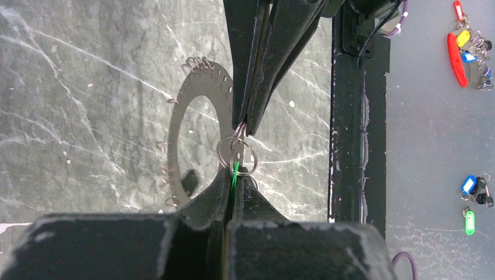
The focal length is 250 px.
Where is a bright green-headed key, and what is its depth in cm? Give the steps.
Position in the image: (470, 214)
Edge pixels: (470, 210), (470, 235)
Size in the image = 235 − 210 = 25 px
True size ≈ 5.1 cm
Depth = focal length × true size / size in the image = 250 × 5.1 / 25 = 51.0 cm
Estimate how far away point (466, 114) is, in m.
0.535
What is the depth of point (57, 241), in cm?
3.2
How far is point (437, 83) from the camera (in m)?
0.509
